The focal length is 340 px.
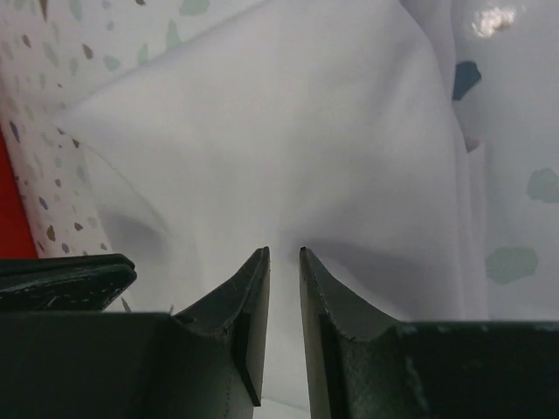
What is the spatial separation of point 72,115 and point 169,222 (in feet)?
0.339

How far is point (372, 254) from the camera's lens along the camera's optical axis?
6.27 inches

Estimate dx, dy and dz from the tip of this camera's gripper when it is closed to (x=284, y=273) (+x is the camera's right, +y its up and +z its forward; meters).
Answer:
(0.000, -0.016, 0.047)

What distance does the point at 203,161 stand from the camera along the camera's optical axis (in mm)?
199

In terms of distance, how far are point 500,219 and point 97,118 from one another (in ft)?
0.805

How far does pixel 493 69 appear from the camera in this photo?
0.120 m

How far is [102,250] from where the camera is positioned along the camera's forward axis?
319 mm

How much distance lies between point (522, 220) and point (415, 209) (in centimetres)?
4.0

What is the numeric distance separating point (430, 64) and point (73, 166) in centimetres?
28.8

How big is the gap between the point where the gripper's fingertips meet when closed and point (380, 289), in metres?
0.052

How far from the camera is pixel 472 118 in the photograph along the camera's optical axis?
0.128 metres

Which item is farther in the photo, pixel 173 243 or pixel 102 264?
pixel 173 243

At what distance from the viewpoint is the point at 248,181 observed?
0.187m

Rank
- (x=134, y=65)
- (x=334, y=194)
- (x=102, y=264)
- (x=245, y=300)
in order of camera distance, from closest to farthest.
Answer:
(x=245, y=300)
(x=334, y=194)
(x=102, y=264)
(x=134, y=65)

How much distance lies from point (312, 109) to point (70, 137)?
228mm

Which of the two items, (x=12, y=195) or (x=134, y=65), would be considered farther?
(x=12, y=195)

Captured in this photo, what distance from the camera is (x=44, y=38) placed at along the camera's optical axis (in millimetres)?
247

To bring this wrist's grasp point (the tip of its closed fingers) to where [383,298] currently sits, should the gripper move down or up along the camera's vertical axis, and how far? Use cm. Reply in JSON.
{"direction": "down", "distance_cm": 2.2}

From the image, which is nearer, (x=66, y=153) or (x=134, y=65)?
(x=134, y=65)

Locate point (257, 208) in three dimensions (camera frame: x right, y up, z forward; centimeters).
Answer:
(-1.6, 0.4, 19.0)

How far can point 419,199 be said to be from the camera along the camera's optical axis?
139 mm

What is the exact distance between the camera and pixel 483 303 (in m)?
0.149

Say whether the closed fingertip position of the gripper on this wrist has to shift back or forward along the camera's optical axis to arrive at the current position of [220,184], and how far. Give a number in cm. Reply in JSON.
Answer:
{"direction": "forward", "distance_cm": 5.0}

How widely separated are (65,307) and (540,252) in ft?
0.713

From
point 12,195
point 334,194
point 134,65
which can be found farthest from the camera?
point 12,195

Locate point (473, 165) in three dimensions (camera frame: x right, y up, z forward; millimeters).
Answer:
(74, 19, 134)

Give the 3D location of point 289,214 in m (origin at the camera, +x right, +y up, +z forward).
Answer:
(0.002, 0.000, 0.179)
